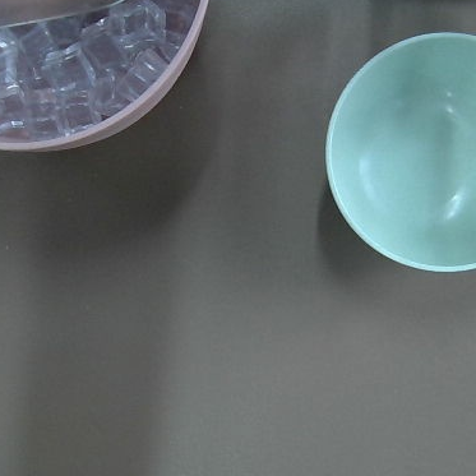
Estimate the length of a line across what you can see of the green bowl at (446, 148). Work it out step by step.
True size ~ 13.7 cm
Edge pixels: (446, 33), (446, 271)
Size in the image = 271 - 33 = 238 px
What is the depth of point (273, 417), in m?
0.39
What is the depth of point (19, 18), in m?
0.32
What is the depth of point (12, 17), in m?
0.32
